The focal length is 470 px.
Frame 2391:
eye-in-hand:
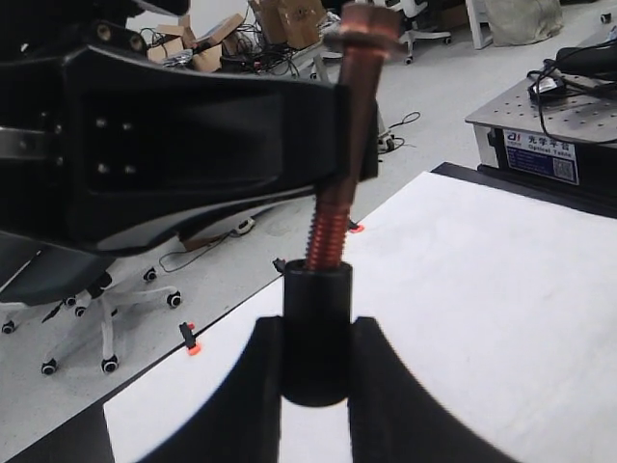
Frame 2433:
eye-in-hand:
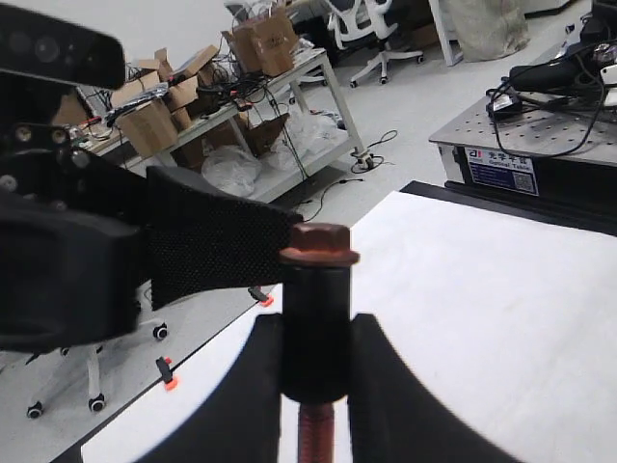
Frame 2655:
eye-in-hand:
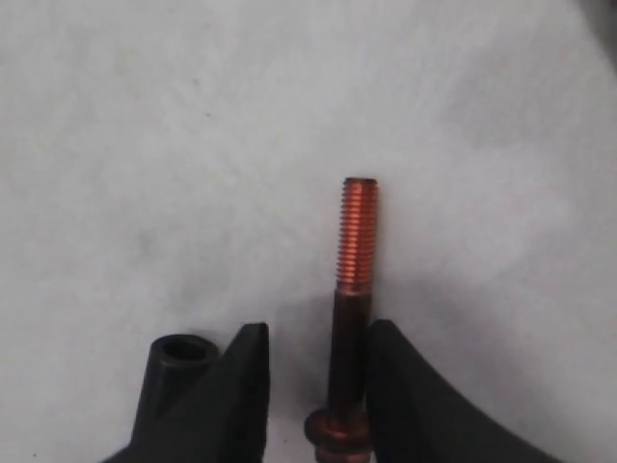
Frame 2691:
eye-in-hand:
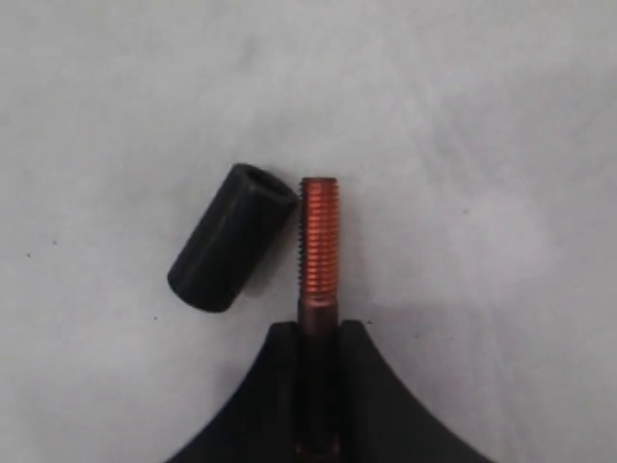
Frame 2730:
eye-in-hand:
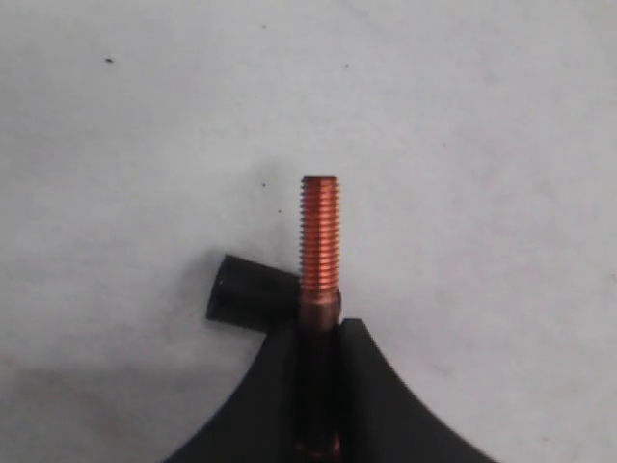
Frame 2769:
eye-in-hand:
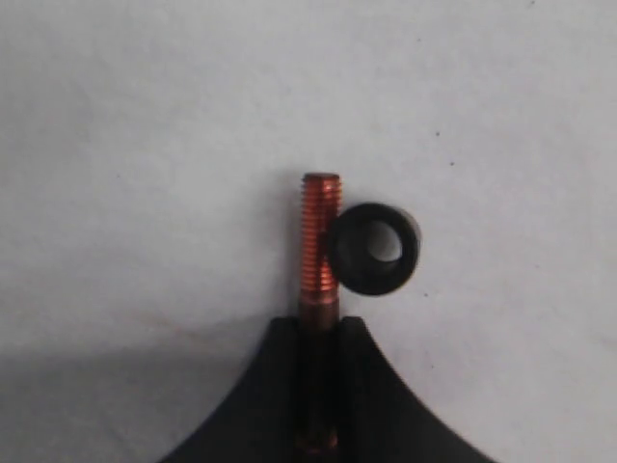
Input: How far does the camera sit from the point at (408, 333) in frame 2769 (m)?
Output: 0.12 m
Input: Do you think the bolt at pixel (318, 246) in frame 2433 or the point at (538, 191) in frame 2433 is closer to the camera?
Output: the bolt at pixel (318, 246) in frame 2433
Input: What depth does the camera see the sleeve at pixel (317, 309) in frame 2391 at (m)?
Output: 0.11 m
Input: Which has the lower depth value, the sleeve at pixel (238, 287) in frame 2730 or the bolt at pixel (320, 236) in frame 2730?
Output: the bolt
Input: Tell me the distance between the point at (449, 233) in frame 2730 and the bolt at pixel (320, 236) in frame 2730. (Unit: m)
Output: 0.06 m
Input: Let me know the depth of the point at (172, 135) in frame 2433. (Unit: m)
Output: 1.79 m
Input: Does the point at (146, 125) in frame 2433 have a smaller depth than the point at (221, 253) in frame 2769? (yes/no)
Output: no
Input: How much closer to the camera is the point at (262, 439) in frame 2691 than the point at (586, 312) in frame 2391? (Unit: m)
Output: 0.36 m
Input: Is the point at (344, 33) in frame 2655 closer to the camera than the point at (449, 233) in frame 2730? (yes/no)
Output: yes
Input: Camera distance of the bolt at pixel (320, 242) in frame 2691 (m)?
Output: 0.10 m
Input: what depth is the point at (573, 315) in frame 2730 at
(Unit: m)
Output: 0.16 m
